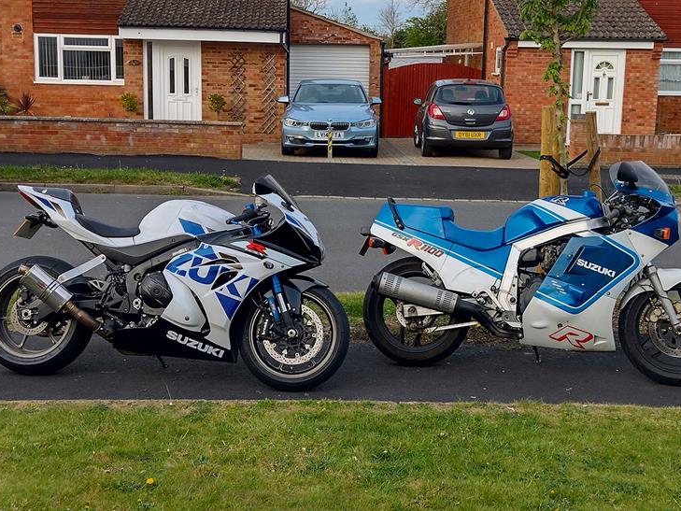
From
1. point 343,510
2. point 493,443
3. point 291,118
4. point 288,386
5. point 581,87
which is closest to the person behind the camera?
point 343,510

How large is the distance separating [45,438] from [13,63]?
80.6 ft

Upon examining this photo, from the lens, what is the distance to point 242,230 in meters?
6.13

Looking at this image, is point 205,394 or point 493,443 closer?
point 493,443

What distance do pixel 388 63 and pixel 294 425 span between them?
24.9m

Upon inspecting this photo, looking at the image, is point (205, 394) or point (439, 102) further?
point (439, 102)

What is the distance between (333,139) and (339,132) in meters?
0.20

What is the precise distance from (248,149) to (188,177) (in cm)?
707

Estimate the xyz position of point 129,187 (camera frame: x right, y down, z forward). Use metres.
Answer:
(-3.36, -1.09, 16.46)

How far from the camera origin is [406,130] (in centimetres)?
2935

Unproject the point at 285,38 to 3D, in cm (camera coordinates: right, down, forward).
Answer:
(-142, -557, 2652)

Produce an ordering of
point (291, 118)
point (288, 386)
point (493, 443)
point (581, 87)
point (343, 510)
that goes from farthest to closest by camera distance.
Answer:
point (581, 87) > point (291, 118) > point (288, 386) > point (493, 443) > point (343, 510)

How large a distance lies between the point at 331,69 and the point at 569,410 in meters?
24.2

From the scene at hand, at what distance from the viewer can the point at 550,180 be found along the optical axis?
841 cm

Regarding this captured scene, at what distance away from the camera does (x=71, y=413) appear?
212 inches

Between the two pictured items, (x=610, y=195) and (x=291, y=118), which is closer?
(x=610, y=195)

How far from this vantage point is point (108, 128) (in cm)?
2065

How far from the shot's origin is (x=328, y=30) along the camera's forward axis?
28.9 m

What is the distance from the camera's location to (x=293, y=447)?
4.91 m

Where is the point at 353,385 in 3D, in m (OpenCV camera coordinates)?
(0.08, 0.79, 6.25)

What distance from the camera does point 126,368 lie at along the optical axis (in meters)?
6.50

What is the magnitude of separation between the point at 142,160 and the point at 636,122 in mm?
13496

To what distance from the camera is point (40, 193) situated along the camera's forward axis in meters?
6.14
